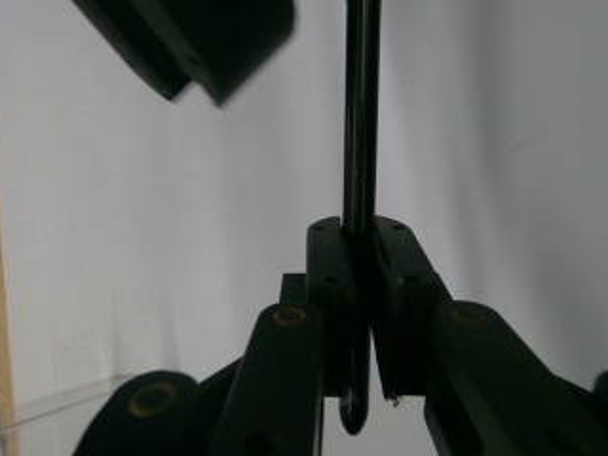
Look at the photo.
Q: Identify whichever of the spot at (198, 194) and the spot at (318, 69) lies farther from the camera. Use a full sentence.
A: Ranking the spot at (198, 194) and the spot at (318, 69) by depth, the farther comes out as the spot at (198, 194).
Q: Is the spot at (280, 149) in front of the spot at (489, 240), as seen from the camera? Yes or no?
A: no
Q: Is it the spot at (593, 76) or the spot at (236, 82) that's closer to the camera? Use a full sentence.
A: Of the spot at (593, 76) and the spot at (236, 82), nearest the camera position is the spot at (236, 82).
